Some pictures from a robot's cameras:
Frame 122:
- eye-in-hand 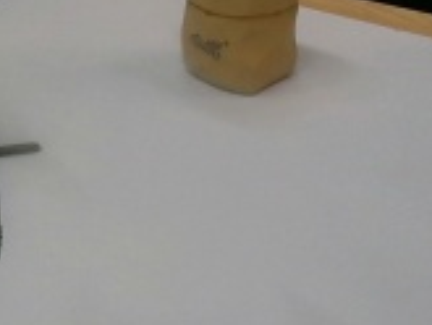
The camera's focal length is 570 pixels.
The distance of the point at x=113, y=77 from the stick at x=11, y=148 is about 4.3 inches.
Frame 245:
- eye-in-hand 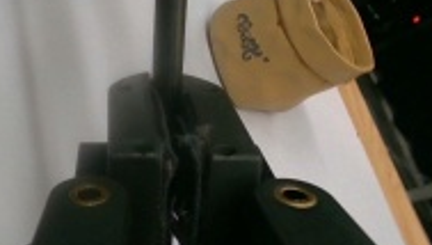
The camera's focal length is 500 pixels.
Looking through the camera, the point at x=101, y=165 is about 3.4 inches away.
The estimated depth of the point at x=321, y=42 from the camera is 11.6 inches.
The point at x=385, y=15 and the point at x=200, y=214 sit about 76.0 inches from each other.
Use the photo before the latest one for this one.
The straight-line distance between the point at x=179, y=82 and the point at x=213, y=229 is 6.5 inches.
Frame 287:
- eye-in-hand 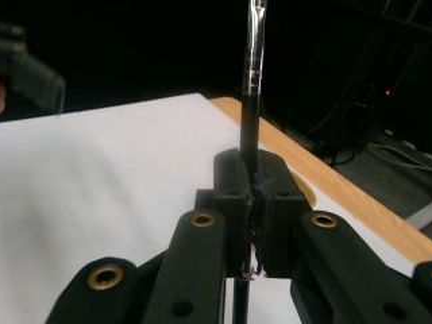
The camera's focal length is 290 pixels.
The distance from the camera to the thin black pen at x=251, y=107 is 3.8 inches.
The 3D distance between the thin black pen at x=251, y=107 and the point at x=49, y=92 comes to 6.0 inches.
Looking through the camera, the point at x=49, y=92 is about 7.4 inches away.
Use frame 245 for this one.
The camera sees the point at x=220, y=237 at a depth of 3.2 inches.
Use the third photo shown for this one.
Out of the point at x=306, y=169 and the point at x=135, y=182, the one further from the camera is the point at x=306, y=169.
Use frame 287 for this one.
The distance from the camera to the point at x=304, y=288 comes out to 2.9 inches.
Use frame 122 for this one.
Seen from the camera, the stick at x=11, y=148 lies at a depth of 13.9 inches.
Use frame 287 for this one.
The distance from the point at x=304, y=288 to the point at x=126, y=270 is 1.8 inches.
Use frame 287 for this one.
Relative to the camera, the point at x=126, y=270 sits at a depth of 2.4 inches.
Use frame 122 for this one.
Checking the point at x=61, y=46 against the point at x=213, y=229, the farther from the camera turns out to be the point at x=61, y=46.
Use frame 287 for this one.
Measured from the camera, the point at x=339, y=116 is 60.0 inches away.
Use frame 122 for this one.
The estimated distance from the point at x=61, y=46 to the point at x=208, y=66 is 6.3 inches.
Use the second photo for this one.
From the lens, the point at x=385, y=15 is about 73.9 inches away.
